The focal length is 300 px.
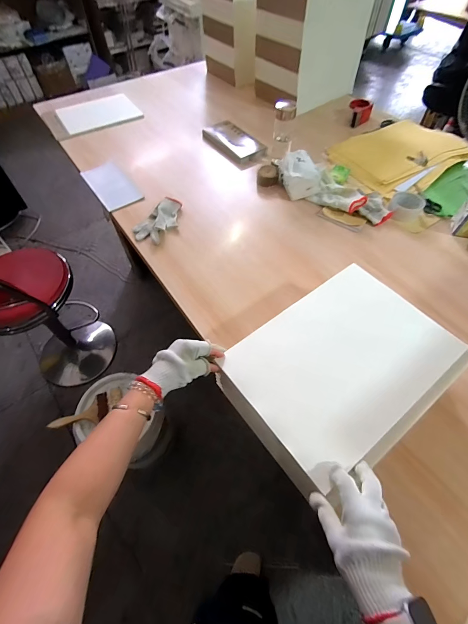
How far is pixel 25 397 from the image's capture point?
139.0cm

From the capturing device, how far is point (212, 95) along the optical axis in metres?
1.385

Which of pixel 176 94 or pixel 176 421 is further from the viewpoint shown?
pixel 176 94

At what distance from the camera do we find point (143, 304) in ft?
5.294

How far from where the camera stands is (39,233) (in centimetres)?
201.0

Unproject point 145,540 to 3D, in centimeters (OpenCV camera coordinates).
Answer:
(-32.3, 82.9, 110.2)

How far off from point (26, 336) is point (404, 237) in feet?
5.675

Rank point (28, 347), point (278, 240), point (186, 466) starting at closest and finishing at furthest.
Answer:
point (278, 240) → point (186, 466) → point (28, 347)

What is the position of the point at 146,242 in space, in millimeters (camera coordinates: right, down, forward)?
(-248, -197, 862)

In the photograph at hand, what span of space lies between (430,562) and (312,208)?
0.836 metres

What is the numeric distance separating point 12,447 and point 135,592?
0.776m

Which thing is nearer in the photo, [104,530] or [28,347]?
[104,530]

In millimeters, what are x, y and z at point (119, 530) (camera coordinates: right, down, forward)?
(-426, 813, 1127)

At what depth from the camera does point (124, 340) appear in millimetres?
1561

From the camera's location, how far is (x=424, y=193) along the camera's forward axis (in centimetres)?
93.7

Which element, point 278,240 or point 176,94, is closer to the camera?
point 278,240

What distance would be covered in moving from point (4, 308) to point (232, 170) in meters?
0.868

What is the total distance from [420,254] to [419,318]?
1.066ft

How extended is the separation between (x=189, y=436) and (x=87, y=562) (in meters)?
0.958

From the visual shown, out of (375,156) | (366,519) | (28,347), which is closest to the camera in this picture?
(366,519)

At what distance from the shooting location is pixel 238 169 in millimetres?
1050

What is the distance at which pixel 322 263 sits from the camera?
2.724ft

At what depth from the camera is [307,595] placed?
1016 mm
